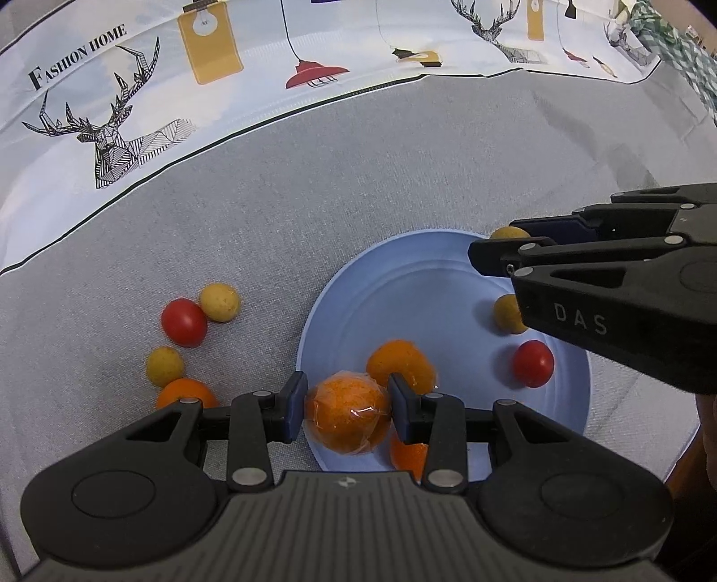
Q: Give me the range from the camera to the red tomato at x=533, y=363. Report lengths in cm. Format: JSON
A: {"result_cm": 18.8}
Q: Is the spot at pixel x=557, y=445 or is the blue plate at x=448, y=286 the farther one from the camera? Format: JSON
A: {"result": "blue plate at x=448, y=286"}
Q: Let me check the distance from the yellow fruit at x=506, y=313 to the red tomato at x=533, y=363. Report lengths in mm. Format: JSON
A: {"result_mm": 38}
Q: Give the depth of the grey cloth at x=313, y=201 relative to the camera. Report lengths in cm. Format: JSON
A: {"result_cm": 25.6}
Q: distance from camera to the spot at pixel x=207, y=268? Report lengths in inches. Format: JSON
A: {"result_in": 9.1}
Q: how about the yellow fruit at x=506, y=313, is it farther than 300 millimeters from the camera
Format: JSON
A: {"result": false}
